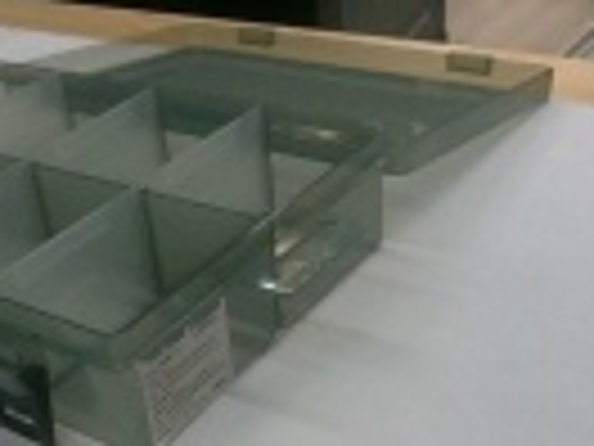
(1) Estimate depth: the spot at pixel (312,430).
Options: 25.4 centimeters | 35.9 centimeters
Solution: 25.4 centimeters
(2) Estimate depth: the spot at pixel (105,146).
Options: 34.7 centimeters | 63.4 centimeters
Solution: 34.7 centimeters
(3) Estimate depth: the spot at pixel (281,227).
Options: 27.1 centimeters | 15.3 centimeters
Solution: 27.1 centimeters
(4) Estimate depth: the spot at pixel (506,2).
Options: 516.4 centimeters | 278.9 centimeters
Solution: 278.9 centimeters
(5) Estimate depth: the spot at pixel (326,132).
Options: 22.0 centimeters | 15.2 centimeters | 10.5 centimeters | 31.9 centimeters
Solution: 31.9 centimeters
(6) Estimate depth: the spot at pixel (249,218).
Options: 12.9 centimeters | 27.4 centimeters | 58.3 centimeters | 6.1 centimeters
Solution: 27.4 centimeters
